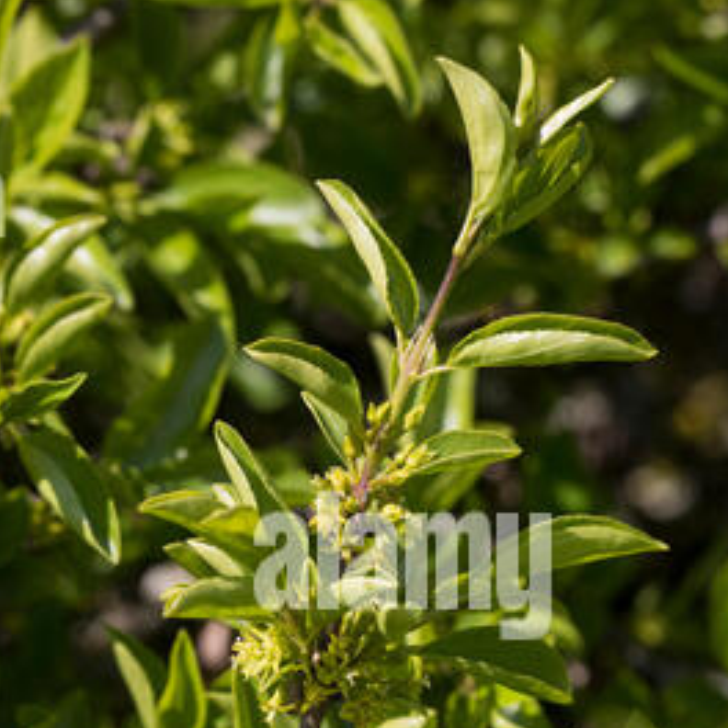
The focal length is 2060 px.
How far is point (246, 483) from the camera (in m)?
0.388
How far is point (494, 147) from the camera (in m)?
0.367
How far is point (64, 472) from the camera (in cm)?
44.6
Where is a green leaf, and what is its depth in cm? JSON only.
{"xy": [550, 343], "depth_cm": 37.8}
